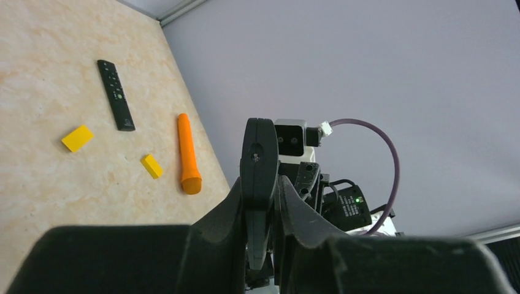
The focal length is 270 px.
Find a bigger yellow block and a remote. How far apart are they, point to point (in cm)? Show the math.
Bigger yellow block: at (76, 139), depth ≈ 41.4 cm
Remote: at (107, 67), depth ≈ 54.1 cm
Gap in the image plane ≈ 15.5 cm
Depth gap = 54.1 - 41.4 = 12.7 cm
Total distance = √(gap in the image plane² + depth gap²) = √(15.5² + 12.7²) = 20.0 cm
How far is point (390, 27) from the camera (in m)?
0.763
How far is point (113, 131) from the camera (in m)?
0.507
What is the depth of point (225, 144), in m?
0.925
